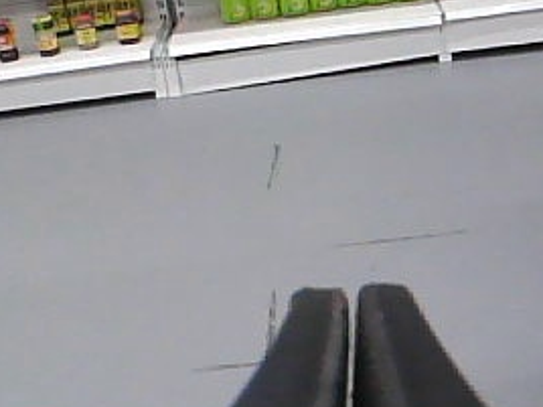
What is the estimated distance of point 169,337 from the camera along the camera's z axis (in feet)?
6.298

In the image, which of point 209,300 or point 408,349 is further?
point 209,300

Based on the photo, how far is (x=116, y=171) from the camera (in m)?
2.703

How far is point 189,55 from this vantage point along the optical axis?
315.5 centimetres

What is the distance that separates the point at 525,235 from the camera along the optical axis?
6.734 feet

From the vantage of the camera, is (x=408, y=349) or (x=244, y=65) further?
(x=244, y=65)

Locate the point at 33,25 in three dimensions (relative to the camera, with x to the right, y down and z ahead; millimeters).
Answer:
(-751, -565, 3203)

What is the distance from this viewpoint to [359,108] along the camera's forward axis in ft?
9.373

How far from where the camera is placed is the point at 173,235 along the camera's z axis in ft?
7.559

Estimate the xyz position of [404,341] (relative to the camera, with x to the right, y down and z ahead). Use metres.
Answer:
(0.013, 0.014, 0.103)

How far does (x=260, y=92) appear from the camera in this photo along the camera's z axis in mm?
3111

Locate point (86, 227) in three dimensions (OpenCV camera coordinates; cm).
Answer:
(-43.2, 5.5, 240.6)

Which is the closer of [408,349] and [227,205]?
[408,349]

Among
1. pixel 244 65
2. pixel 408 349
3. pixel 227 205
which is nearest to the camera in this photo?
pixel 408 349

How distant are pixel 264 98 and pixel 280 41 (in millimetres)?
201

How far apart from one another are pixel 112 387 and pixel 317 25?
170.7cm

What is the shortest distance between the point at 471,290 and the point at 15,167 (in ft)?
4.786

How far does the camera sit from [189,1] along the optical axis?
3.458 m

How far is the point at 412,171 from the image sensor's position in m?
2.422

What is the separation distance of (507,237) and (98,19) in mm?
1801

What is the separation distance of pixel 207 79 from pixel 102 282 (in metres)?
1.182

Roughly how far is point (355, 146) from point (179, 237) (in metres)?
0.582

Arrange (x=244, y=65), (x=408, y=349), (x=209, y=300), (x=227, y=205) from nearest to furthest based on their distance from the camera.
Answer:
(x=408, y=349)
(x=209, y=300)
(x=227, y=205)
(x=244, y=65)
